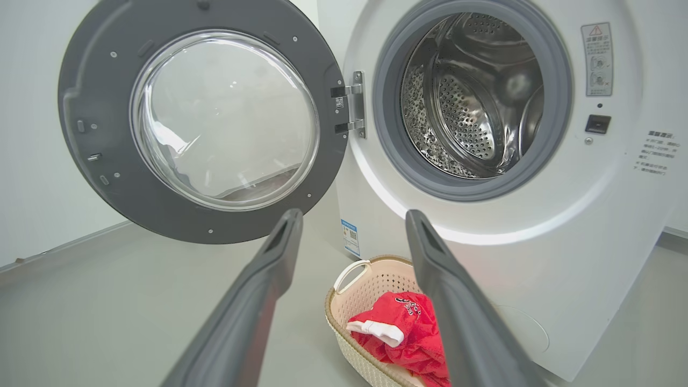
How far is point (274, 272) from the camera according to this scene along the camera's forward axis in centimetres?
8.5

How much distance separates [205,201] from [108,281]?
0.740m

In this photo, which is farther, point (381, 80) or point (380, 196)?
point (380, 196)

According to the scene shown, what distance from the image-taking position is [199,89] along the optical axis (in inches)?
15.53

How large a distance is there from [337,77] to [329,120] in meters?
0.085

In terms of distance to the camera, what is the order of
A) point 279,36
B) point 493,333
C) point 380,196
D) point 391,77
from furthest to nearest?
1. point 380,196
2. point 391,77
3. point 279,36
4. point 493,333

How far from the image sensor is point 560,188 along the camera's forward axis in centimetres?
36.2

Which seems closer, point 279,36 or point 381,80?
point 279,36

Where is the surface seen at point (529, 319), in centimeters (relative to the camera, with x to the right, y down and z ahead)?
(33.5, 19.2, 45.9)

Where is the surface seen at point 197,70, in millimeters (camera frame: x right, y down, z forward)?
(-215, -212, 386)

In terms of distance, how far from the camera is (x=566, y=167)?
35.0cm

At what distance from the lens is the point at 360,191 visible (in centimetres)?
65.5

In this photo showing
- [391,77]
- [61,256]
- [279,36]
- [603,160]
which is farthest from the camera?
[61,256]

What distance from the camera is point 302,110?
19.52 inches

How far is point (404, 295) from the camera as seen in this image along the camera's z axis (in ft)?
1.721

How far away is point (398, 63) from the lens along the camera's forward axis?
1.614 ft

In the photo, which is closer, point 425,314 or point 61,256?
point 425,314

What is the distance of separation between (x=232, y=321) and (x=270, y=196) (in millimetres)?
476

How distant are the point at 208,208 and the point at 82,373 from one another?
51.2 cm

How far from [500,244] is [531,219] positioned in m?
0.063

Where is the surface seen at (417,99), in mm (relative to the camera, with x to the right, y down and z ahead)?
(157, -235, 543)

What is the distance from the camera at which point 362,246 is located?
0.750 metres

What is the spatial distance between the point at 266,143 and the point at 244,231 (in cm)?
18.5
